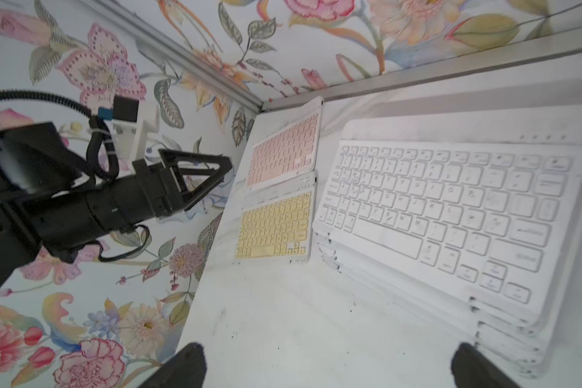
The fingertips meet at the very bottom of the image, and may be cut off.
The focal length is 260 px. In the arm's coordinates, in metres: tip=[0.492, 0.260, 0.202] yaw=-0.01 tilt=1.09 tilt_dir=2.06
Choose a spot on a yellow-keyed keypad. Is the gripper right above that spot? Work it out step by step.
Yellow-keyed keypad: pixel (275, 225)
Where the gripper would land: (475, 350)
Offset right in the picture ≈ -0.305 m
Offset up in the picture ≈ 0.189 m
Picture right, in the arm's axes = (cos(yaw), sin(yaw)) = (cos(-0.01), sin(-0.01)) = (1.000, -0.010)
Picture up, in the arm's axes = (-sin(yaw), cos(yaw)) = (0.010, 1.000)
Move = offset right × picture right + offset up × picture up = -0.305 × (1.000, -0.010) + 0.189 × (0.010, 1.000) = (-0.303, 0.192) m
Target = tip + move = (0.492, 0.260) + (-0.303, 0.192) = (0.189, 0.452) m
Length of the move = √((-0.303)² + 0.192²) = 0.359 m
Lined up (within 0.02 m)? 0.359 ≥ 0.02, so no
